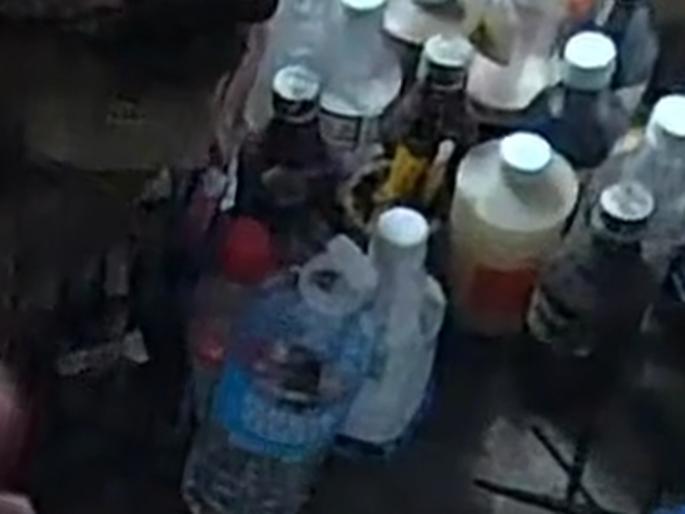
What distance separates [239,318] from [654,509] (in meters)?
0.307

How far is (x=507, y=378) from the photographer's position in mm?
955

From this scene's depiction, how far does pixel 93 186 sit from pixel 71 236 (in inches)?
1.36

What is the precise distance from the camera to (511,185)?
903 millimetres

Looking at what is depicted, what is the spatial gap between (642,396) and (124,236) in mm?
399

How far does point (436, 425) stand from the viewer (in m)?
0.945

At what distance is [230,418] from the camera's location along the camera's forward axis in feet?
2.483

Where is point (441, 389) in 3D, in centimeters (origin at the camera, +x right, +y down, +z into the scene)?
(6.4, 8.7, 94.8)

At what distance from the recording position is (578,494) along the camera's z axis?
3.082ft

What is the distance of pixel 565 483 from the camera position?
941mm

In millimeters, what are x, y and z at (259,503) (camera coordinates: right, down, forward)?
(-51, 152, 872)

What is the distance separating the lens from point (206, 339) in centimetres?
83.9

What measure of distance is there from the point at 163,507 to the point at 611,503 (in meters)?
0.289

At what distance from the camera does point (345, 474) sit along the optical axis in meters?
0.920

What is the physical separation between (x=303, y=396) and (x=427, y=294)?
154 millimetres

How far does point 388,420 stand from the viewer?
0.915 m

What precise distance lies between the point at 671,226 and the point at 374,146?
19.4 centimetres

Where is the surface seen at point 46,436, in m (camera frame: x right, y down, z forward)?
(-0.176, 0.107, 0.835)
